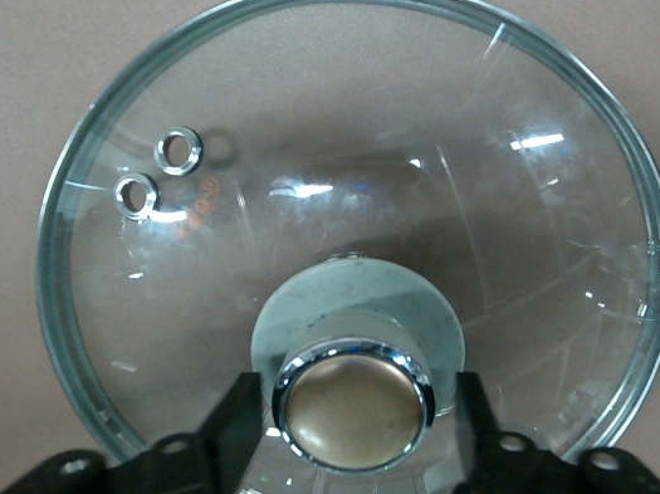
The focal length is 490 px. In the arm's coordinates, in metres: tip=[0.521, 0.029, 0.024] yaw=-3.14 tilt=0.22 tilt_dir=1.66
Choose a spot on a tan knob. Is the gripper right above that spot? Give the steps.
Tan knob: pixel (356, 409)
Going straight down, the gripper lands at: (358, 394)
Offset right in the picture ≈ 0.002 m
Offset up in the picture ≈ 0.024 m (measured in the arm's xy plane; from this camera angle, the point appears below the landing spot)
Picture right, in the arm's axes = (cos(yaw), sin(yaw)) = (cos(-3.14), sin(-3.14)) = (-1.000, -0.002)
Picture up, in the arm's axes = (-sin(yaw), cos(yaw)) = (0.002, -1.000)
Move = offset right × picture right + offset up × picture up = 0.002 × (-1.000, -0.002) + 0.024 × (0.002, -1.000) = (-0.002, -0.024) m
Target = tip + move = (0.521, 0.029) + (-0.002, -0.024) = (0.519, 0.005) m
Length of the move = √((-0.002)² + (-0.024)²) = 0.024 m
Lined up (within 0.02 m)? 0.024 ≥ 0.02, so no
